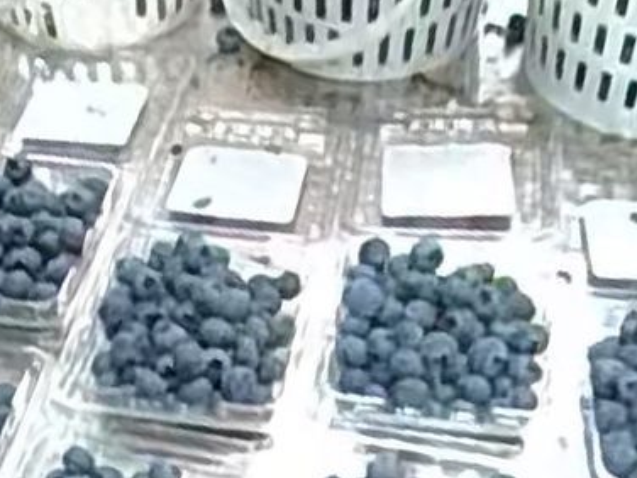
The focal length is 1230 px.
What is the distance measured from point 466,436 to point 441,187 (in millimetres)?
232

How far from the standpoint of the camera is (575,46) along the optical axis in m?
0.721

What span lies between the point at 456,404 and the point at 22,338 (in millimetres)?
203

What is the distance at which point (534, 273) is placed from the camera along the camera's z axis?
61.9 centimetres

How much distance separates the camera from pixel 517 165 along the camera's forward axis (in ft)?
2.280

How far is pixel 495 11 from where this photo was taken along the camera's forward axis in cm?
83.4

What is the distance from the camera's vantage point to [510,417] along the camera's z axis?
0.540 m

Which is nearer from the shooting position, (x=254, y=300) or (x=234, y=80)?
(x=254, y=300)

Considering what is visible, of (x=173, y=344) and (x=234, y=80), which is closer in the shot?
(x=173, y=344)

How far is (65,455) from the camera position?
53.4 centimetres

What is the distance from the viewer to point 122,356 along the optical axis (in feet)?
1.836

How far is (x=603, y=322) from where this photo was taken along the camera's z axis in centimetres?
59.6

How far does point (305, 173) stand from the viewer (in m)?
0.686

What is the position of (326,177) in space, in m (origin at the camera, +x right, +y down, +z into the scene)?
(0.004, -0.033, 0.679)

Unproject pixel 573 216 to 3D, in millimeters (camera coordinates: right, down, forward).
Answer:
(136, -11, 684)

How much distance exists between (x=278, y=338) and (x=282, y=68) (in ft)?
0.784

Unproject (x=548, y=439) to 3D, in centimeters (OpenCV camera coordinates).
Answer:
(10.0, 8.9, 54.9)

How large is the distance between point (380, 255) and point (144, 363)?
0.428 feet

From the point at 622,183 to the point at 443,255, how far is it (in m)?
0.148

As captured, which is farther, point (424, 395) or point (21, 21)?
point (21, 21)

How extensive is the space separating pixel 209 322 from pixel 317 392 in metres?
0.059
